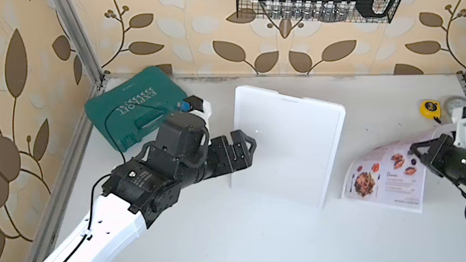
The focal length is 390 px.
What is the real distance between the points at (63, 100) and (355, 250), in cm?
86.3
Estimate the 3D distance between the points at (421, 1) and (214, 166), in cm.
75.4
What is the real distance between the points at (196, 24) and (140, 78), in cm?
24.0
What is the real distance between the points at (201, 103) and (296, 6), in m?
0.349
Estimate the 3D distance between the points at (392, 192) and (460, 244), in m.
0.218
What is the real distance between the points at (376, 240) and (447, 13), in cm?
65.9
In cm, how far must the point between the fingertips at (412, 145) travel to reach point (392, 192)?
10.8
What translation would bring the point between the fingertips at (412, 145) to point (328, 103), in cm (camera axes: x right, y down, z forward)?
-18.4, -8.6, -4.6
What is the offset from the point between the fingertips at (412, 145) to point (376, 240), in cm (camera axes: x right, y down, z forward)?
-6.1, 21.4, 4.7
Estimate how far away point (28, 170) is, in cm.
92.6
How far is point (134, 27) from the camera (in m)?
1.128
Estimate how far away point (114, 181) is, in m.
0.520
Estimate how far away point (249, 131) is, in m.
0.922
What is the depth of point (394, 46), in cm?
118.5
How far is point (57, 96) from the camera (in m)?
1.061
